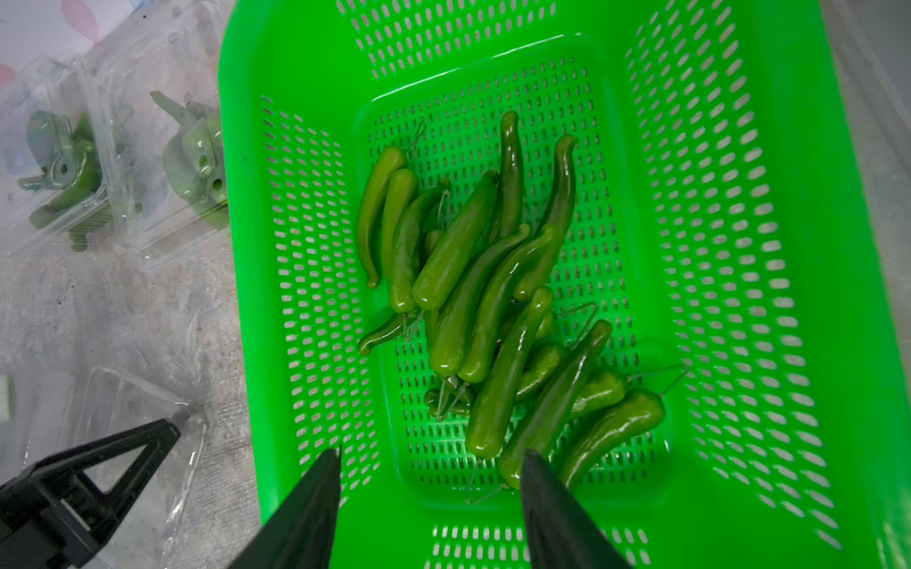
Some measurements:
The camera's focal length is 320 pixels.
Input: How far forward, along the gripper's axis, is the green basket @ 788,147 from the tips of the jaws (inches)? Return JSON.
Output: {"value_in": 2.8}
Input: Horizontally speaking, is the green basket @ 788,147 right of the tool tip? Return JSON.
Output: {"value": true}
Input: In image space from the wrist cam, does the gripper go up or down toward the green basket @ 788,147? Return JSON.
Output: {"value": "up"}
